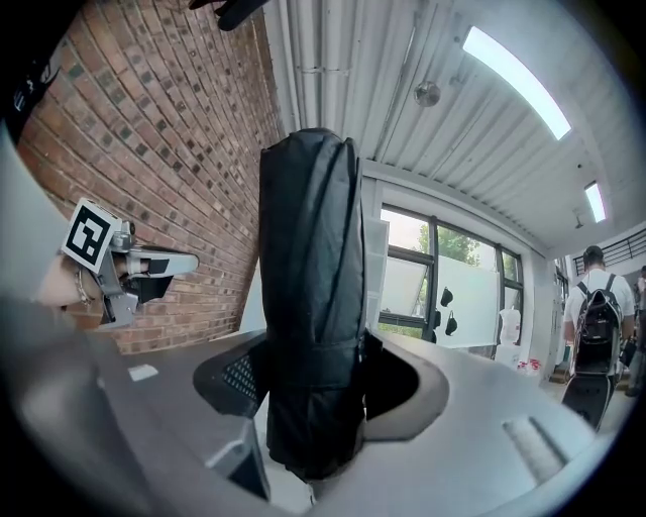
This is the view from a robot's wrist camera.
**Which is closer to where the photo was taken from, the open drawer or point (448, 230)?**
I don't see any open drawer in this image.

**Point (186, 207) to point (435, 232), how far? Round it.**
approximately 2.6 metres

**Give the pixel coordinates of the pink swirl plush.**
There isn't a pink swirl plush in this view.

**Any umbrella in view?**
yes

**which of point (311, 392) and point (442, 231) does the camera see from farther away**
point (442, 231)

